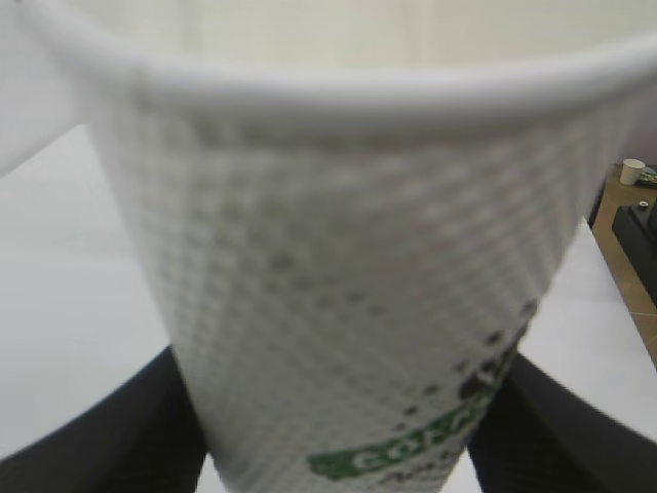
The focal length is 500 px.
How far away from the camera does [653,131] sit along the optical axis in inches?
83.71

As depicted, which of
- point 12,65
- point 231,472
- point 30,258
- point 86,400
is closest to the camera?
point 231,472

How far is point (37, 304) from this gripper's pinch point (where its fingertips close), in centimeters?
33.7

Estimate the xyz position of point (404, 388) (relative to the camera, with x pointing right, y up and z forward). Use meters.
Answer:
(0.010, -0.021, 0.068)

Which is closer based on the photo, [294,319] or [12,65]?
[294,319]

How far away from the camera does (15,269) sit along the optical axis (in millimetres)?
411

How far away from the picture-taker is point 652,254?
37.2cm

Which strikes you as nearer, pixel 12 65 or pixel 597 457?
pixel 597 457

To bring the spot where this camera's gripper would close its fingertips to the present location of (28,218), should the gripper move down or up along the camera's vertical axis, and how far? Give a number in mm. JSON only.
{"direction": "up", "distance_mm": 43}

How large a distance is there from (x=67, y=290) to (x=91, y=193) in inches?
6.03

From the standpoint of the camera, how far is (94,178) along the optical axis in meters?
0.540

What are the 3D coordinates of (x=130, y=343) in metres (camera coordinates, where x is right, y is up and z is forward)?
(-0.134, -0.077, 0.344)

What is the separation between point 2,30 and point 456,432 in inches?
25.20

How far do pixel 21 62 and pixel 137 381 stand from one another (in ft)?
2.010

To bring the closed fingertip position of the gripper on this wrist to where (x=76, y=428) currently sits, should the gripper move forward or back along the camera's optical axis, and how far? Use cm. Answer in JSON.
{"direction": "back", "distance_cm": 4.4}

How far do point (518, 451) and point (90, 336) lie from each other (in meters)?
0.331

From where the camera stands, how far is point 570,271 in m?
0.412

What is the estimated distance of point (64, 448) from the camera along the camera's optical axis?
71mm

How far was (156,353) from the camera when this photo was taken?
338 mm

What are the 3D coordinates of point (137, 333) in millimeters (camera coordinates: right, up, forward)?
(-133, -72, 352)

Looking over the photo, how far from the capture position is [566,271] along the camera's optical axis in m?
0.412

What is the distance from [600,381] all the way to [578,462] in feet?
0.967

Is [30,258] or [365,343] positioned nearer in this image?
[365,343]

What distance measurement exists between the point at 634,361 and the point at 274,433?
33.8 centimetres

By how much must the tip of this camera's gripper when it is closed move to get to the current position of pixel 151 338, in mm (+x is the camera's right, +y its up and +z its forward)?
(-124, -43, 228)

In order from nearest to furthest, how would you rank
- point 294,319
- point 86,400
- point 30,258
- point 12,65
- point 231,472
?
point 294,319 → point 231,472 → point 86,400 → point 30,258 → point 12,65

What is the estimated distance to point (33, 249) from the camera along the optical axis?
17.08 inches
